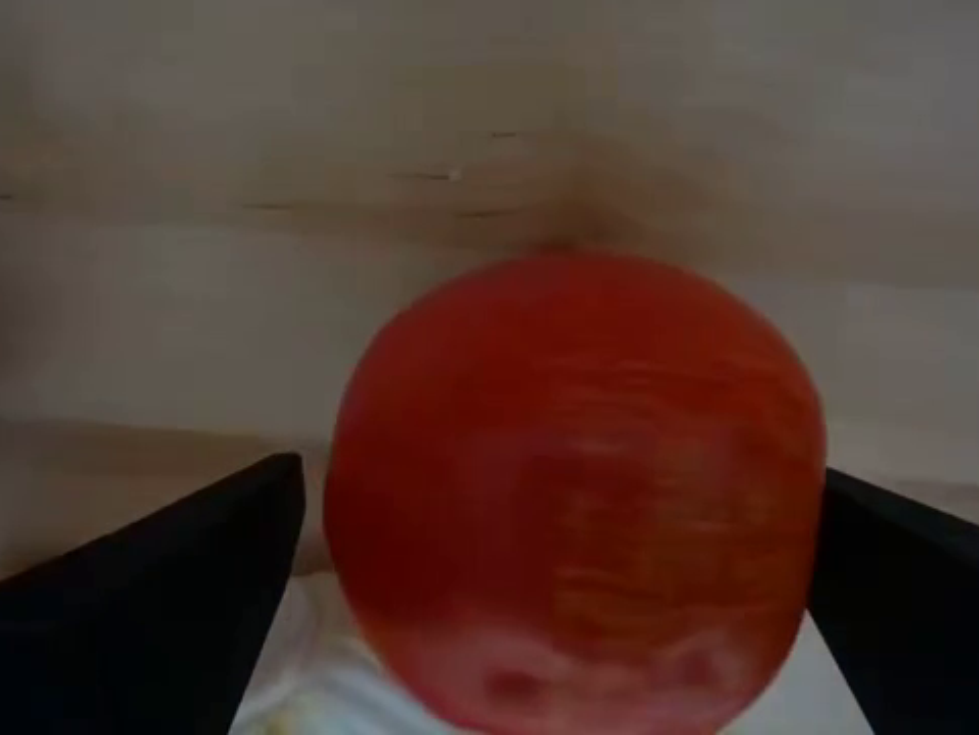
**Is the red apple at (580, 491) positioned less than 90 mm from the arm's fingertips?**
yes

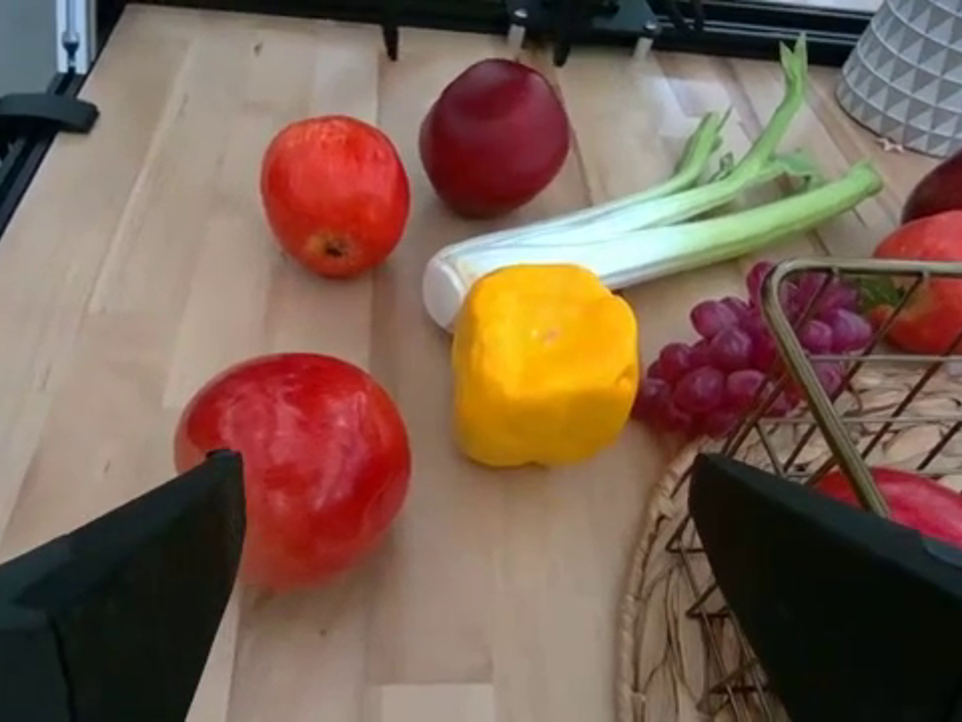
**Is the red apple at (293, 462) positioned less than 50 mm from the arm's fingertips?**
no

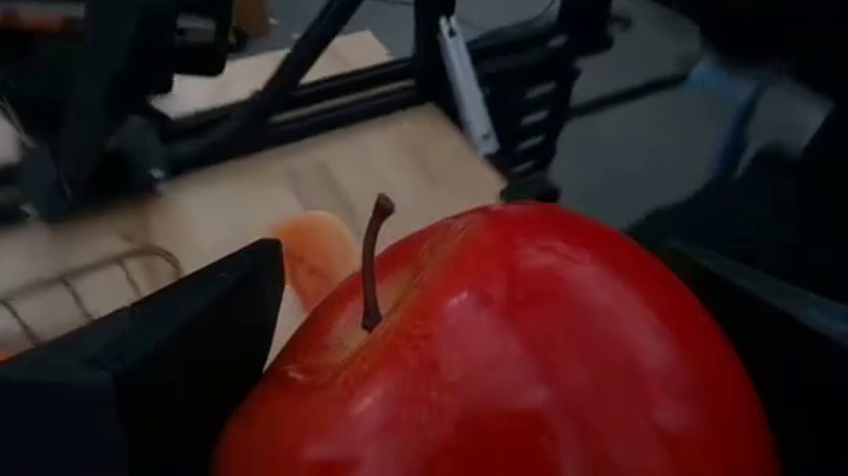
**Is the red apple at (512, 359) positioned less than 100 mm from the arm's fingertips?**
yes

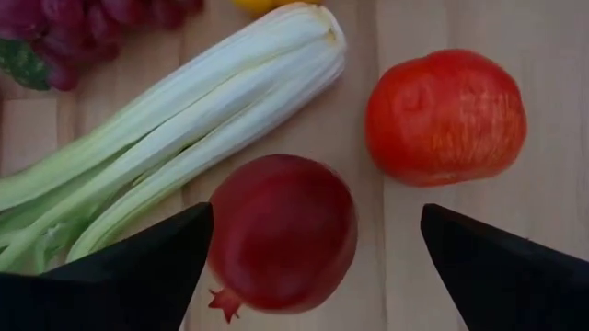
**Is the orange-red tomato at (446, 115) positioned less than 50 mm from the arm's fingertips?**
no

